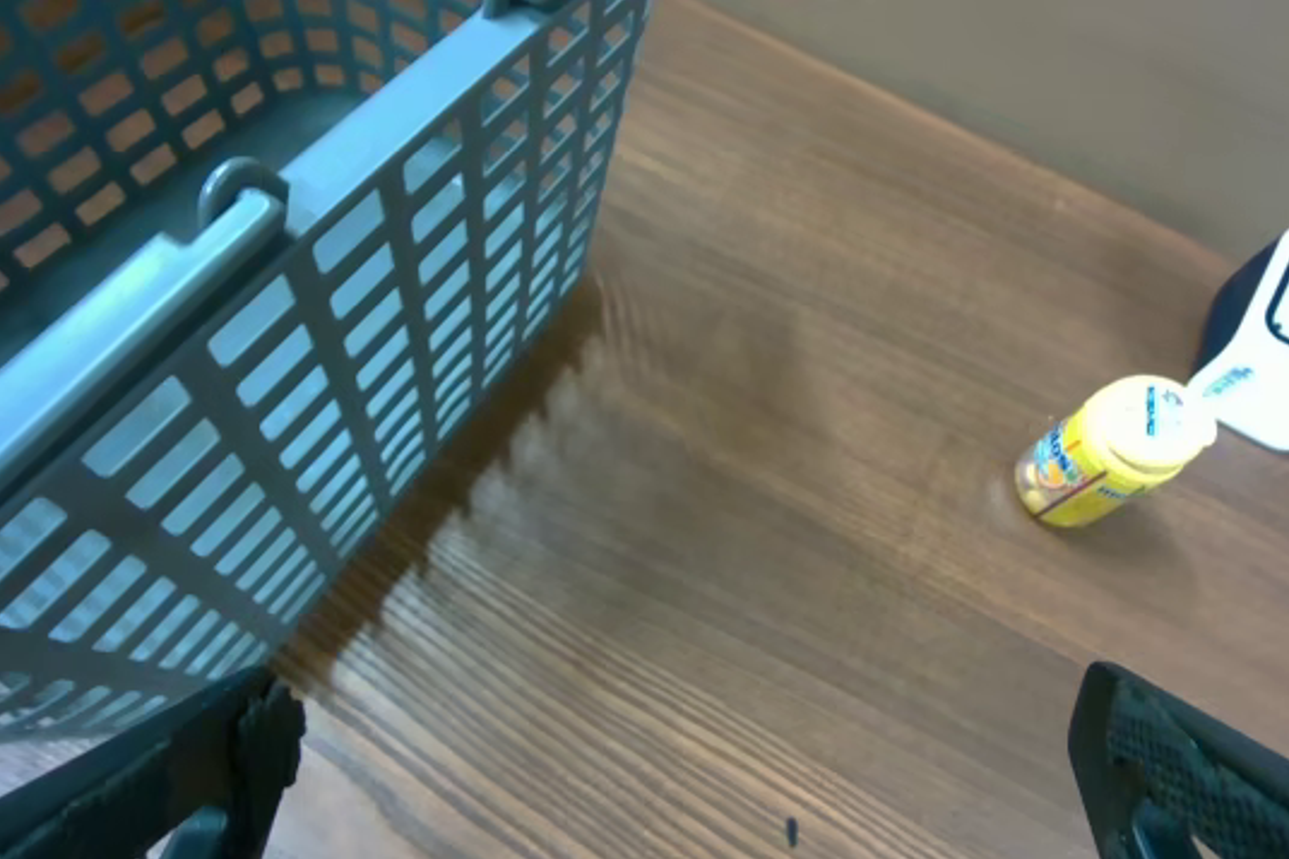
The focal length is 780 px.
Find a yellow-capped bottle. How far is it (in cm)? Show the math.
Position in the image: (1141, 429)
Edge pixels: (1034, 517), (1187, 392)
Size in the image = √((1187 - 1034)² + (517 - 392)²) = 198 px
Actual size ≈ 10.9 cm
Distance from the camera = focal length × actual size / size in the image = 780 × 10.9 / 198 = 42.9 cm
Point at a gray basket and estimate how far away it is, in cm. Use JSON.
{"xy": [162, 470], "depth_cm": 19.7}
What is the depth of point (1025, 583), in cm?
45.7
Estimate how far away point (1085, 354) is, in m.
0.546
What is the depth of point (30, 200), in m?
0.414
